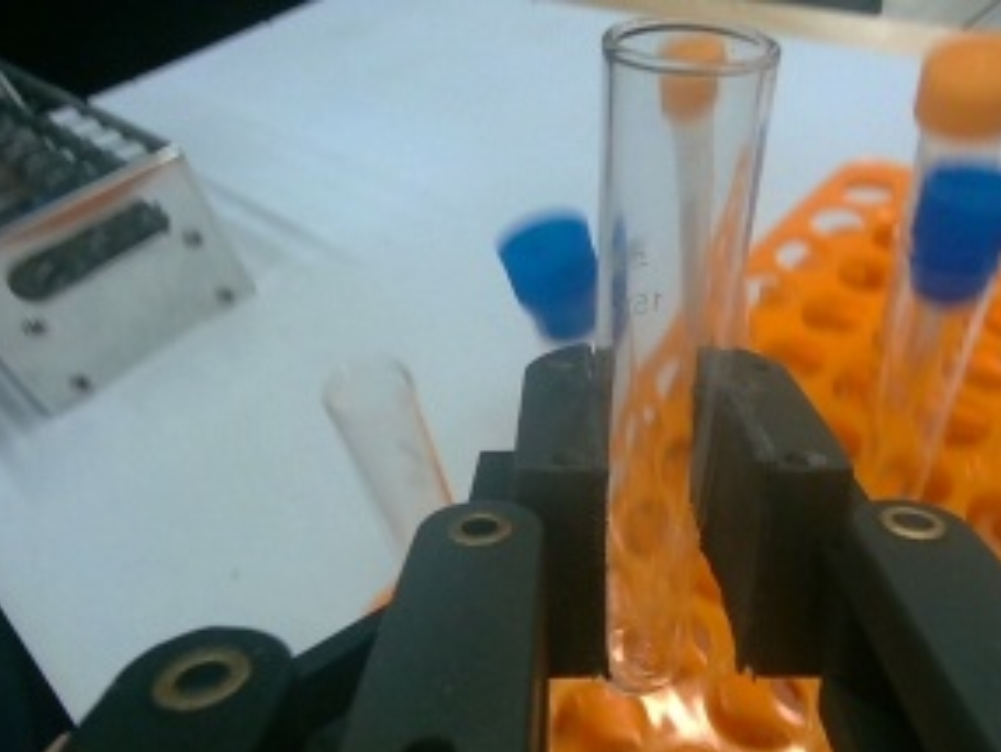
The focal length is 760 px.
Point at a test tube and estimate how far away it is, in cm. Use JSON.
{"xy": [974, 197], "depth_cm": 11.5}
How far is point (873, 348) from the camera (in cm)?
21.2
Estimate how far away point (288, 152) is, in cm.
46.1
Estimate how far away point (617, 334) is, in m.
0.09
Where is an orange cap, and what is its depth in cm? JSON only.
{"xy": [978, 75], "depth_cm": 14.2}
